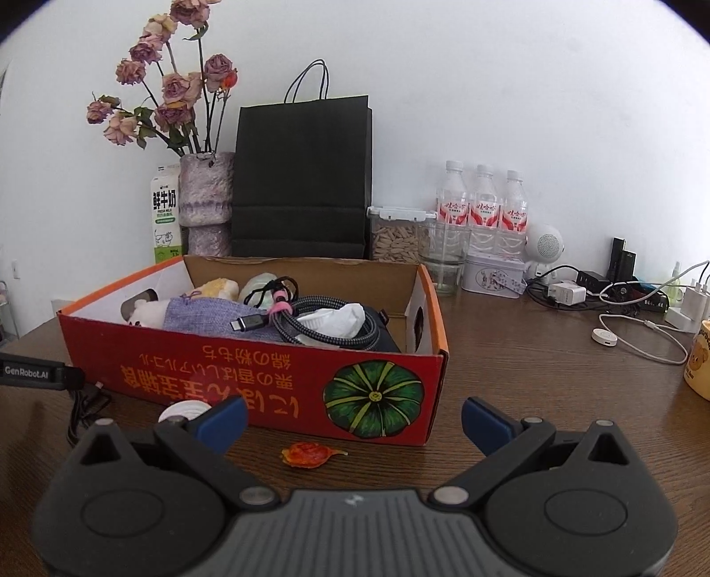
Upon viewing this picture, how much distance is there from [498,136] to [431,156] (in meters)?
0.15

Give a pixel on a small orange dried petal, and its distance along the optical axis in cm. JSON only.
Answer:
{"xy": [308, 453], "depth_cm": 18.5}

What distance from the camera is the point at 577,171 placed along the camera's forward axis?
0.54 m

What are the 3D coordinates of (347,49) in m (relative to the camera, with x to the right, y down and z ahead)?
(-0.017, -0.575, 0.523)

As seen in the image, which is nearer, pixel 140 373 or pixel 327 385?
pixel 327 385

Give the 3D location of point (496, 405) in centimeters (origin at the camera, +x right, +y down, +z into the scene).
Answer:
(11.8, 7.1, 25.2)

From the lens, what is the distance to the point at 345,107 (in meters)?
0.48

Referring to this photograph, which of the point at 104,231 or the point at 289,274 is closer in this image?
the point at 289,274

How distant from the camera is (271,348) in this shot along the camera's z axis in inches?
7.32

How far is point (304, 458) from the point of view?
0.18m

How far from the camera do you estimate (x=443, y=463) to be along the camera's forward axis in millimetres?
194

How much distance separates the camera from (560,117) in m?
0.51

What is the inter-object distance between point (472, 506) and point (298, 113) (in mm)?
621

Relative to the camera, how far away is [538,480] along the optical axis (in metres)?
0.06

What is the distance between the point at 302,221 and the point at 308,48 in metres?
0.42

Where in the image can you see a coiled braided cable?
[328, 321]

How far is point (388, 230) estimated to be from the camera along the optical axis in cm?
55.4

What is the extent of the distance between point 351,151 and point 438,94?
9.73 inches

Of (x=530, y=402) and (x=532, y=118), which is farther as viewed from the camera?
(x=532, y=118)
